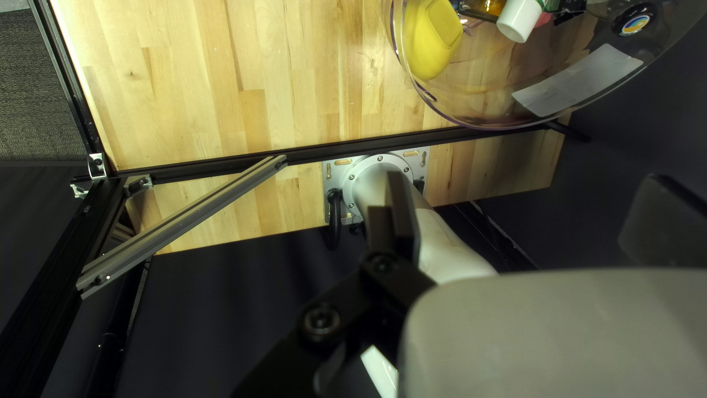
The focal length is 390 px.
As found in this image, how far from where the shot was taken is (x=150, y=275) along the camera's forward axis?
2.961 ft

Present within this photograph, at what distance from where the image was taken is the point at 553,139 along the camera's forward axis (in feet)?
2.395

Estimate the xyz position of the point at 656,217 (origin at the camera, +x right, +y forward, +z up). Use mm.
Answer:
(99, 126, -7)

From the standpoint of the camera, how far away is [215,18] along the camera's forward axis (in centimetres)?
48.4

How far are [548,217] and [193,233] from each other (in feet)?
2.227

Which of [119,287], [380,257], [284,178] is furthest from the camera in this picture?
[119,287]

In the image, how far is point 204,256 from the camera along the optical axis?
95.3 centimetres

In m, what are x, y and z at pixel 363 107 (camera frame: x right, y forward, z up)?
(0.020, 0.600, 0.137)

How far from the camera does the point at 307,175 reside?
63.2cm

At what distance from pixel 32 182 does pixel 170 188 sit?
0.935m

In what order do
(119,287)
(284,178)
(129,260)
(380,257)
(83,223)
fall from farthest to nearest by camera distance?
1. (119,287)
2. (284,178)
3. (83,223)
4. (129,260)
5. (380,257)

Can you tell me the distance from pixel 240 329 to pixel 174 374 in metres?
0.133

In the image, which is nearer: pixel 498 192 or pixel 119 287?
pixel 498 192

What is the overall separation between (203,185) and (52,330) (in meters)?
0.303

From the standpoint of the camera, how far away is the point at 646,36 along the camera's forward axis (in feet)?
1.407

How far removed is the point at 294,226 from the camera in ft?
2.219

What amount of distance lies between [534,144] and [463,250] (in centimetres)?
39.8

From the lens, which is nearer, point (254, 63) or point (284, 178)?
point (254, 63)

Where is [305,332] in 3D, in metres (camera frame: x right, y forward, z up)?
(-0.011, 0.091, -0.032)

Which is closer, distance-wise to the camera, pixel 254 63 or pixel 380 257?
pixel 380 257

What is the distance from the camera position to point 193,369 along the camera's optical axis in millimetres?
696

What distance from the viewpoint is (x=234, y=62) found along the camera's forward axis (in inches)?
20.30
